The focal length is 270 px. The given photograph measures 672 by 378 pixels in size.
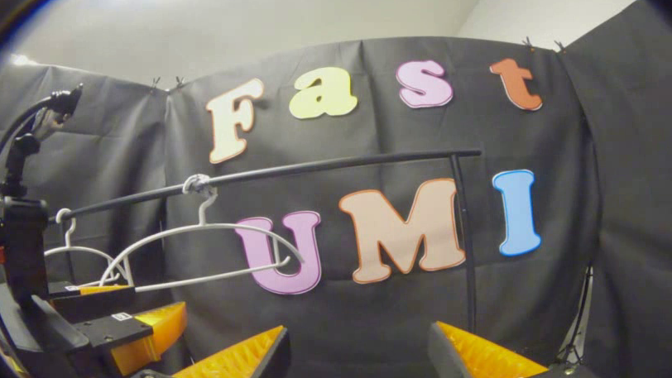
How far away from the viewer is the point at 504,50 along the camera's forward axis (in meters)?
0.81

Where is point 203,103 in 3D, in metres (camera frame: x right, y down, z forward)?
(-0.555, -0.418, 0.963)

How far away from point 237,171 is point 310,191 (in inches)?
11.01

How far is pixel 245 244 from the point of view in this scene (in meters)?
0.82

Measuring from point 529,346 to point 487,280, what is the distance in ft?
1.18

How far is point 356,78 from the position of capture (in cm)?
86.8

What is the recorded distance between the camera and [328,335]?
2.344ft

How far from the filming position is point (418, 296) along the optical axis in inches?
27.47

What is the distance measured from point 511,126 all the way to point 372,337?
90.9 centimetres

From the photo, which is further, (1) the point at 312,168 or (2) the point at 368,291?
(2) the point at 368,291

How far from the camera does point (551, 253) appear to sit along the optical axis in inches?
24.65

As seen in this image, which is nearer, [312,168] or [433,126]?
[312,168]

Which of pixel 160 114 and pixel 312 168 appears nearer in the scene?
pixel 312 168

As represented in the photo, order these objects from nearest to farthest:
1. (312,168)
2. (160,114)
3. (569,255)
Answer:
(312,168), (569,255), (160,114)

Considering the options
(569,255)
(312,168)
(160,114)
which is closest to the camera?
(312,168)

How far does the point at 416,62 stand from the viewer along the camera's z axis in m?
0.85

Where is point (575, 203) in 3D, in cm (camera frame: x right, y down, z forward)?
(82.1, 2.0, 63.9)

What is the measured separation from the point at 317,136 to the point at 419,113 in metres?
0.34

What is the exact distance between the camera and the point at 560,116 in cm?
70.8

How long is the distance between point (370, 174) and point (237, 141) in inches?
19.17

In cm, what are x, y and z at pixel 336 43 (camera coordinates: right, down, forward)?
(-1.1, -66.9, 92.2)

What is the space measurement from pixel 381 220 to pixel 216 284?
61.0 cm

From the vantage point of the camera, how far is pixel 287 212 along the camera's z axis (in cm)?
80.8
